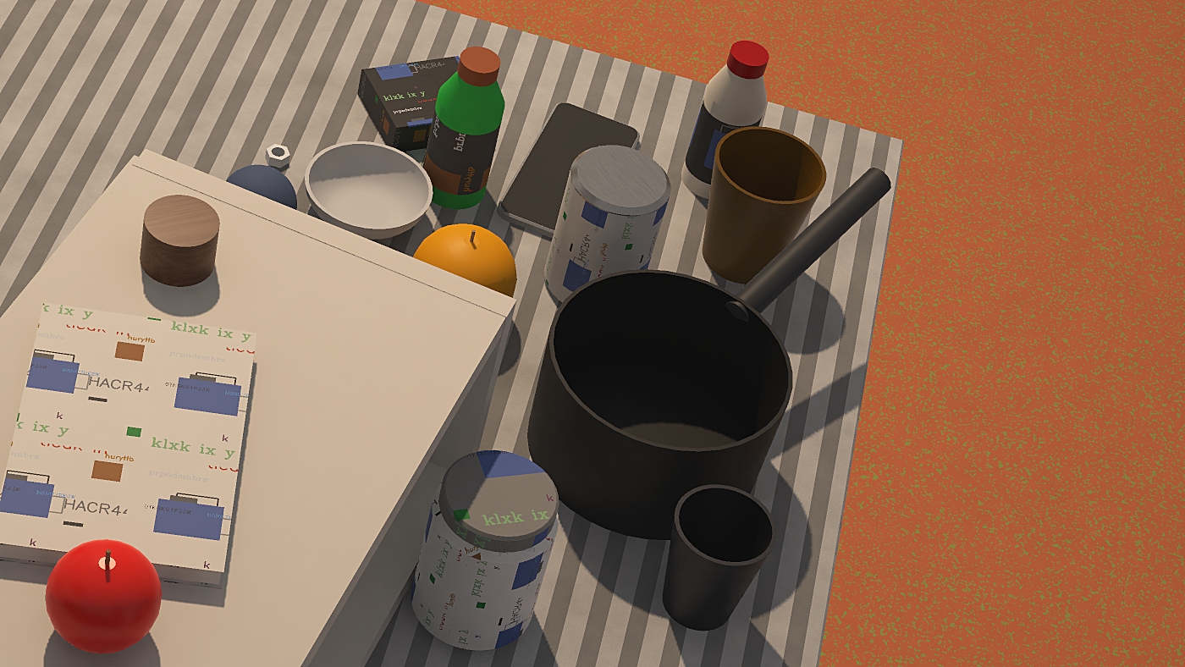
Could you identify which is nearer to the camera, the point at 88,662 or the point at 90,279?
the point at 88,662

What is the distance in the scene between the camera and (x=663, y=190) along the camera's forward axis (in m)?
1.79

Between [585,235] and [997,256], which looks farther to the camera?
[997,256]

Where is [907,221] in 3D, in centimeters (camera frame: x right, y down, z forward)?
(43.0, -15.3, 340.7)

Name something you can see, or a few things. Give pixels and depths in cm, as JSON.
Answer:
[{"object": "cup", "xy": [752, 218], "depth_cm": 184.9}, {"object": "book", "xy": [128, 441], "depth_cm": 142.9}]

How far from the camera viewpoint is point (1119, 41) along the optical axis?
380.6 cm

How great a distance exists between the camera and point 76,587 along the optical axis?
130.5 cm

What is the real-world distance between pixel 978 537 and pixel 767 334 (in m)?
1.34

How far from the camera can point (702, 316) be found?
1.78 metres

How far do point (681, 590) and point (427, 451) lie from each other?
0.23 meters

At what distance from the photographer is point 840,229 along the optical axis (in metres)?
1.81

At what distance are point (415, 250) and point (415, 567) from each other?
31.7cm

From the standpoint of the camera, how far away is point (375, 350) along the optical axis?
1.54 metres

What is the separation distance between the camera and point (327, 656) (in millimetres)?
1562

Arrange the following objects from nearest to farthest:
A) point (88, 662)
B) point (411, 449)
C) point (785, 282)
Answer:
point (88, 662)
point (411, 449)
point (785, 282)

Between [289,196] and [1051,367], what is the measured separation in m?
1.67

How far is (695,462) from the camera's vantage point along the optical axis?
1.65 meters

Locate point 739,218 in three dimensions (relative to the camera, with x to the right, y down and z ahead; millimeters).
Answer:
(109, -85, 1854)
